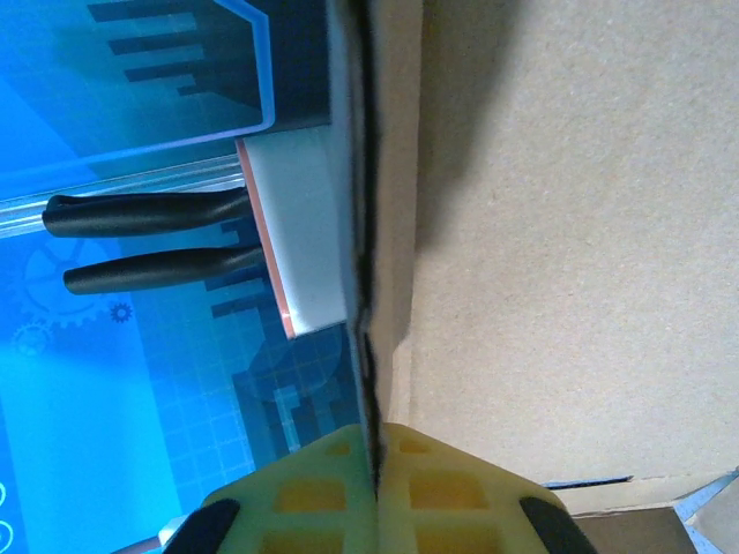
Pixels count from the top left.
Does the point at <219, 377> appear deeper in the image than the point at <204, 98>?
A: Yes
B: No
A
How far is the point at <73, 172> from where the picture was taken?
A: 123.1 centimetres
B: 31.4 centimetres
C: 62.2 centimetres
C
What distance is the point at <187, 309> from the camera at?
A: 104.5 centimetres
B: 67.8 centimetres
B
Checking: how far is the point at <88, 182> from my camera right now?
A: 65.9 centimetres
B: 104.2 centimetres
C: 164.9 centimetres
A
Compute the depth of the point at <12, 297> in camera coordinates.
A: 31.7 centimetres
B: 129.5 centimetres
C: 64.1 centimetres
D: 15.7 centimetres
C
